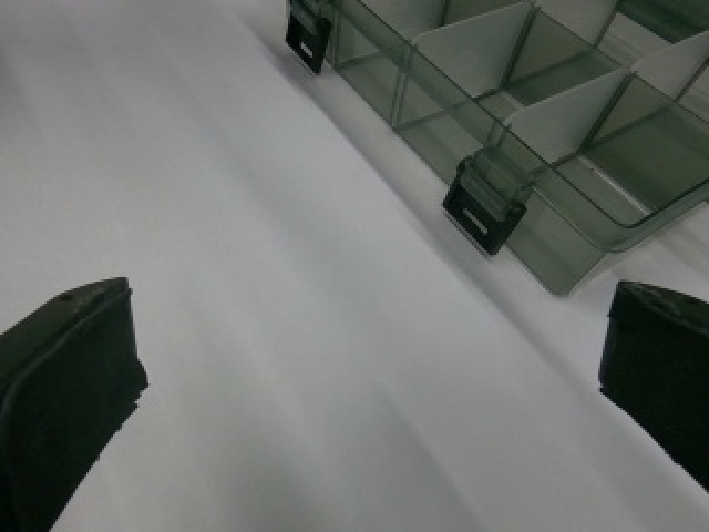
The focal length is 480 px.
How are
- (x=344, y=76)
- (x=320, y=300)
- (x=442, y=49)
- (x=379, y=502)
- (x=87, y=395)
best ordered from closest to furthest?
(x=87, y=395) < (x=379, y=502) < (x=320, y=300) < (x=442, y=49) < (x=344, y=76)

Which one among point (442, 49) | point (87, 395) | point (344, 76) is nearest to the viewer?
point (87, 395)

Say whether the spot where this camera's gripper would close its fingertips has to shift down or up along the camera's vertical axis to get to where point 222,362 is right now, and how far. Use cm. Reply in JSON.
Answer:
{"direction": "down", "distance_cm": 2.3}

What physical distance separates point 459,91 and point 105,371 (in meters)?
0.137

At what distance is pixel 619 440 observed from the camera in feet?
0.475

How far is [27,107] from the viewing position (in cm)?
19.5

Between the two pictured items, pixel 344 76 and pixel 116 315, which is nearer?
pixel 116 315

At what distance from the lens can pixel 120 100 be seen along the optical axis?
202mm

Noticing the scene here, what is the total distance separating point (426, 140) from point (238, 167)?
0.075 m

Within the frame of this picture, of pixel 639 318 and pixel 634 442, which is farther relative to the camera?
pixel 634 442

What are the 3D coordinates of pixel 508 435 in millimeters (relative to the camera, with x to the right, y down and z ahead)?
(44, 49, 142)

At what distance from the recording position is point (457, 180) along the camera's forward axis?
16.9cm

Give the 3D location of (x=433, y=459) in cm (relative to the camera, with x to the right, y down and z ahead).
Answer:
(2.2, 5.4, 13.6)

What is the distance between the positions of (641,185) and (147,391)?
0.194 meters

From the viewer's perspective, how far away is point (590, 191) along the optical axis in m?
0.198

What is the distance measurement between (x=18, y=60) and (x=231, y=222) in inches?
5.49

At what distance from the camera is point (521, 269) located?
175 millimetres

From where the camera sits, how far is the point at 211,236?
16.9 centimetres

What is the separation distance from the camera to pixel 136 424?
131mm

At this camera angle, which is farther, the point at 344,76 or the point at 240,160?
the point at 344,76

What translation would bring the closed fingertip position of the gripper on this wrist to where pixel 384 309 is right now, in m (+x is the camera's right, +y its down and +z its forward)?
(0.007, 0.008, 0.047)

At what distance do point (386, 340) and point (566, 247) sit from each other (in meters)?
0.063

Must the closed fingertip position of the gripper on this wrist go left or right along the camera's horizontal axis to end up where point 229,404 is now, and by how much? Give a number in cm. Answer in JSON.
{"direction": "left", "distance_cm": 3.9}

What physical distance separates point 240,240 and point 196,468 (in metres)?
0.076

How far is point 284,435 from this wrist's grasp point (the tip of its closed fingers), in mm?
52

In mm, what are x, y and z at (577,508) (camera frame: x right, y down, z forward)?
(60, 66, 133)

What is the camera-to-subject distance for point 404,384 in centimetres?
14.7
